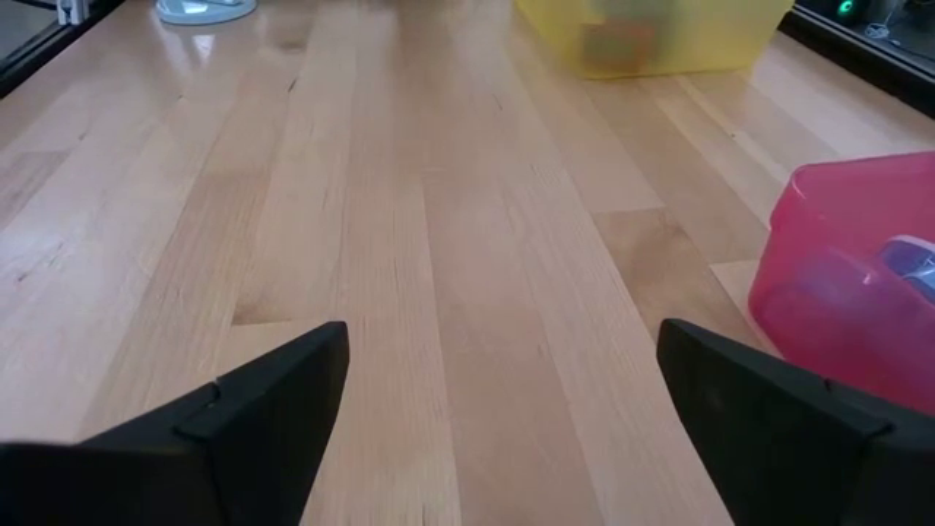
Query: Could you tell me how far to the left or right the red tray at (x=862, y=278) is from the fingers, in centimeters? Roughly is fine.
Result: Right by 12 centimeters.
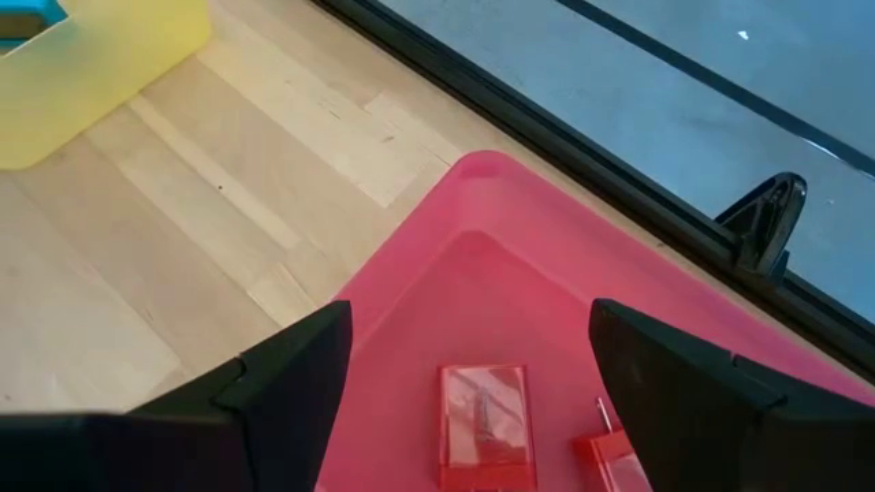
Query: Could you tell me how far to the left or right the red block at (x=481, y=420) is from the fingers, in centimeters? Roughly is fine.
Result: Right by 1 centimeter.
